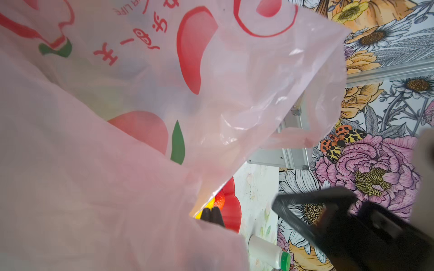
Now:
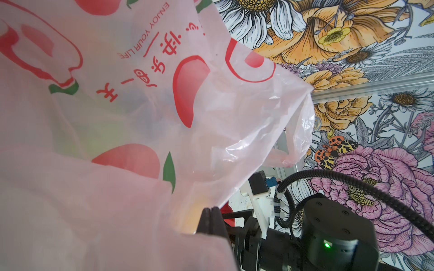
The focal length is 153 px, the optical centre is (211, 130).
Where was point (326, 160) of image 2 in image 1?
[332, 150]
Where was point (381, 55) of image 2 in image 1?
[398, 36]
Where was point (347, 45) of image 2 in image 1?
[362, 24]
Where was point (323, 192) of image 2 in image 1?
[328, 182]
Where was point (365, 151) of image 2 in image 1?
[374, 140]
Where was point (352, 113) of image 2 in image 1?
[361, 101]
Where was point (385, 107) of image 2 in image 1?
[397, 94]
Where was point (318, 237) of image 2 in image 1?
moved
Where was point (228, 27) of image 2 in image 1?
hidden
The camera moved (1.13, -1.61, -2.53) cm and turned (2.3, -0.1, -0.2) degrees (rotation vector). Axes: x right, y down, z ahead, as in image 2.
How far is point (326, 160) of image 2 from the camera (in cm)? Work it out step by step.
Same point in image 1: (332, 150)
Lens distortion: small
Without the rotation = (332, 150) rotated by (-2.3, 0.1, 0.2) degrees = (333, 157)
Parallax in x = 333 - 326 = 7 px, too small to triangulate
Depth ≈ 66.3 cm
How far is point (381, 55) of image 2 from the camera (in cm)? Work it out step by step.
Same point in image 1: (398, 36)
Lens distortion: small, but non-square pixels can throw off triangulation
Depth ≈ 45.8 cm
